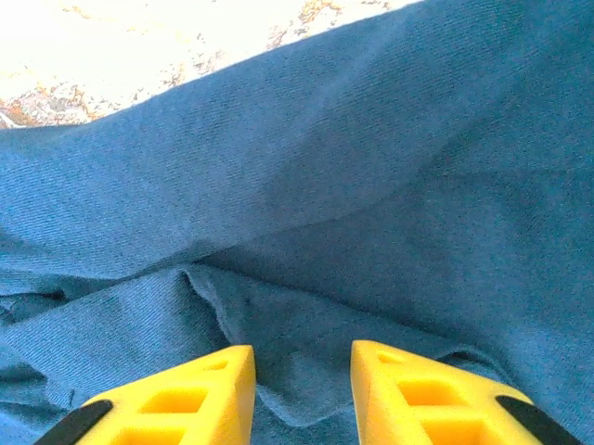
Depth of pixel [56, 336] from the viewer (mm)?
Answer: 108 mm
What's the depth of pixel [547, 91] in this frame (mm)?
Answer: 86 mm
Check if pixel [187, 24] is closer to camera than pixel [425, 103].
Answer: nope
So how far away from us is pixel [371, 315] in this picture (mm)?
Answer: 103 mm
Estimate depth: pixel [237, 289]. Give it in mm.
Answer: 104 mm
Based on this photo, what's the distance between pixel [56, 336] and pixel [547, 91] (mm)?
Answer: 149 mm
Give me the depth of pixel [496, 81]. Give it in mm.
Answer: 85 mm
